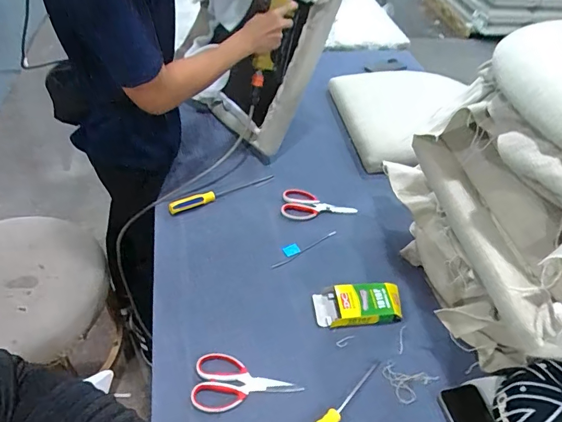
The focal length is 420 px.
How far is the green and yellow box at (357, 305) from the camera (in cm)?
85.7
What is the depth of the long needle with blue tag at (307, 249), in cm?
97.4
